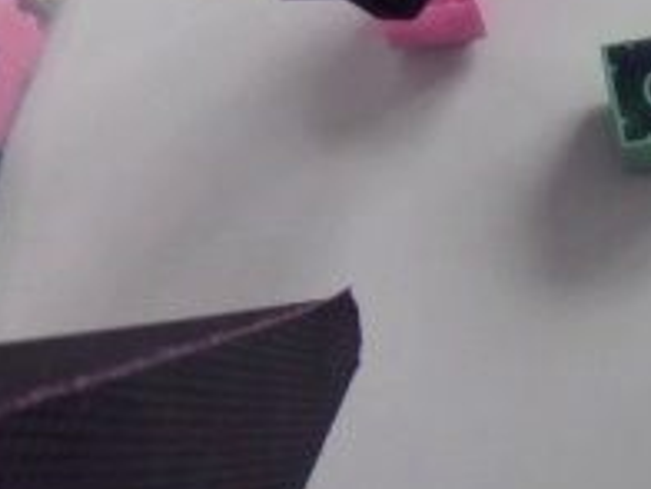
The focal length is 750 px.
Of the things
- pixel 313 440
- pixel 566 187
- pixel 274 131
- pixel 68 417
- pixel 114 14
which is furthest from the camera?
pixel 114 14

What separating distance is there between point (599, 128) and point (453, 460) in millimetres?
102

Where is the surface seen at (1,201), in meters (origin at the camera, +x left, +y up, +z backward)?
(0.135, 0.012, -0.289)

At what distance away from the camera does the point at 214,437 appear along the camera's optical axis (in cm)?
8.5

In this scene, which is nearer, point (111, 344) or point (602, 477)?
point (111, 344)

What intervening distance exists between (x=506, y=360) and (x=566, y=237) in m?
0.038

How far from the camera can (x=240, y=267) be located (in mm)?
236

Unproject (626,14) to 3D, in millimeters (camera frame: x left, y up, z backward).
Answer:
(-90, 70, -208)

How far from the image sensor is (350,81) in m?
0.239

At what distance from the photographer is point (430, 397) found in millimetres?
201

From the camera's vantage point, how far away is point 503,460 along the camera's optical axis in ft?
0.621

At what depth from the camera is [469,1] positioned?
210mm

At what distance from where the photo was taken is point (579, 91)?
0.207m

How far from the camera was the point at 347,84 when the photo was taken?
0.239 metres

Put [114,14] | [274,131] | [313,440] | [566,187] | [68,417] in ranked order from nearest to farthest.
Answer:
1. [68,417]
2. [313,440]
3. [566,187]
4. [274,131]
5. [114,14]

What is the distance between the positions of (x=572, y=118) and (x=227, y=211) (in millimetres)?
112

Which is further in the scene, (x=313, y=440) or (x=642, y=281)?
(x=642, y=281)

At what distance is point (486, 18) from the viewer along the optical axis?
22.7 cm

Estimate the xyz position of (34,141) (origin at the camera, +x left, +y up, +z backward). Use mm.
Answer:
(121, 36, -291)

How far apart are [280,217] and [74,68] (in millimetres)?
124

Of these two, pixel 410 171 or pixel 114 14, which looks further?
pixel 114 14

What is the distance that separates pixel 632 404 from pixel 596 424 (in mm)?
11

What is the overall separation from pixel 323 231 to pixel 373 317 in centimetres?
3.1
